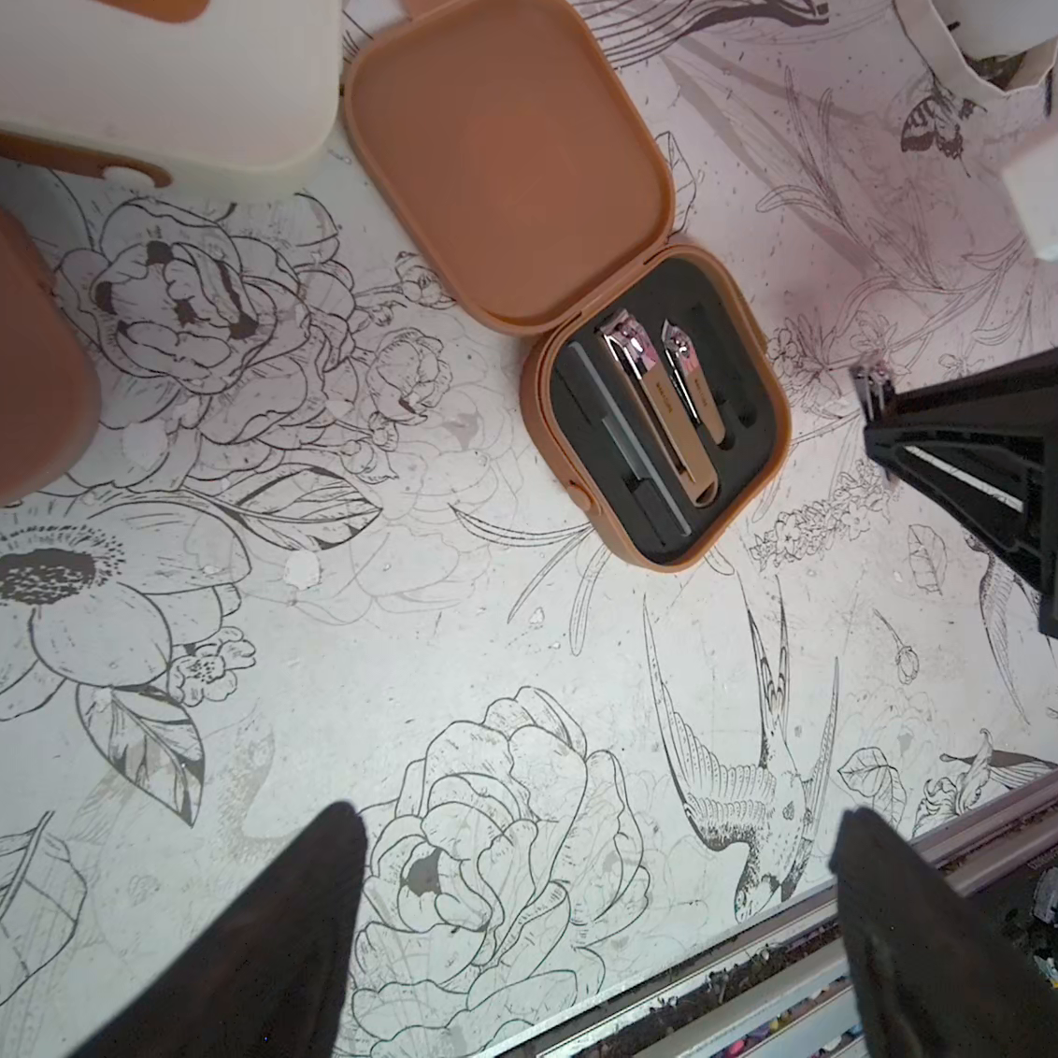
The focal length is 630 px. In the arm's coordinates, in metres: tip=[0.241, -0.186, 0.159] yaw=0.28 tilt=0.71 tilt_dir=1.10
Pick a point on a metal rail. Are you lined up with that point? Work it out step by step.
Metal rail: at (1000, 809)
Where the gripper would land if lowered vertically: (392, 650)
Error right in the picture ≈ 0.384 m
Error up in the picture ≈ -0.140 m
Picture right, in the arm's axes = (cos(yaw), sin(yaw)) = (cos(0.28), sin(0.28)) = (0.961, 0.276)
Picture up, in the arm's axes = (-sin(yaw), cos(yaw)) = (-0.276, 0.961)
Move = error right × picture right + error up × picture up = 0.384 × (0.961, 0.276) + (-0.140) × (-0.276, 0.961) = (0.408, -0.029) m
Target = tip + move = (0.241, -0.186) + (0.408, -0.029) = (0.649, -0.215) m
Distance to move = √(0.408² + (-0.029)²) = 0.409 m
Lined up (within 0.02 m)? 0.409 ≥ 0.02, so no
